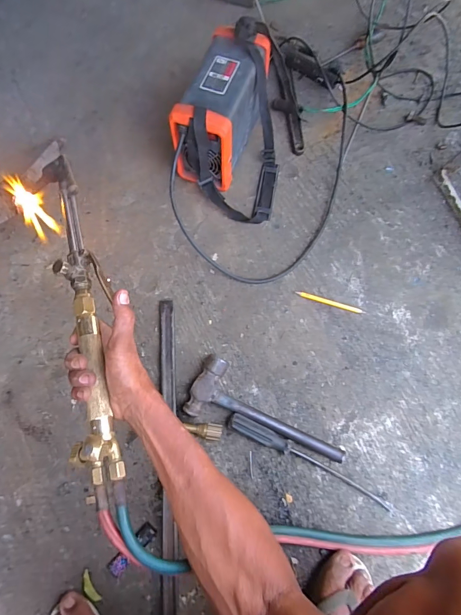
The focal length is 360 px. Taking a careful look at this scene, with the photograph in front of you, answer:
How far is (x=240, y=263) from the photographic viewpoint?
0.696 metres

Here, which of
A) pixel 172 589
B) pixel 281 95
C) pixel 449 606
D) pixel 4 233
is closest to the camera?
pixel 449 606

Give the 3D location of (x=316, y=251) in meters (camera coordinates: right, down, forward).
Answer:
(0.164, -0.106, 0.695)

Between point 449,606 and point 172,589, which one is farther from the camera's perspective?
point 172,589

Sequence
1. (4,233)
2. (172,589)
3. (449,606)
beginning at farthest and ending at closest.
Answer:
(4,233) > (172,589) > (449,606)

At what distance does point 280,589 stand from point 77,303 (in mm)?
382

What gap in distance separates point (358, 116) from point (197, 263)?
48.3cm

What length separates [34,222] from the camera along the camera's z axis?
592 millimetres

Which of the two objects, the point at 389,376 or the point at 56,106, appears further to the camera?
the point at 56,106

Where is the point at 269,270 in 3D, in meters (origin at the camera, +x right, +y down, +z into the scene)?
(0.074, -0.069, 0.691)

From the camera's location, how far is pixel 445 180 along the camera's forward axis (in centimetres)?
73.2

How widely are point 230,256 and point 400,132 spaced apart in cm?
45.7

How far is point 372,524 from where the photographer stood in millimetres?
570

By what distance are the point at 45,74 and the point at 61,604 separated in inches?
41.53

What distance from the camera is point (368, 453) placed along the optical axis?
595 mm

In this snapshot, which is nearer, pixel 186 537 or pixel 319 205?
pixel 186 537

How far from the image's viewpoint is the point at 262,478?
58.6cm

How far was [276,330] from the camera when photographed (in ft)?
2.143

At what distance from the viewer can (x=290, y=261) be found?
2.270 ft

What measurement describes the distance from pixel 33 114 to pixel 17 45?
0.234 metres

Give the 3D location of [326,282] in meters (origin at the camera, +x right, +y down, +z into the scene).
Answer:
(0.178, -0.047, 0.680)

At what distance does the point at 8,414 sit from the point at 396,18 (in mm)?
1199

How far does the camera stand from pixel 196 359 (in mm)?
640
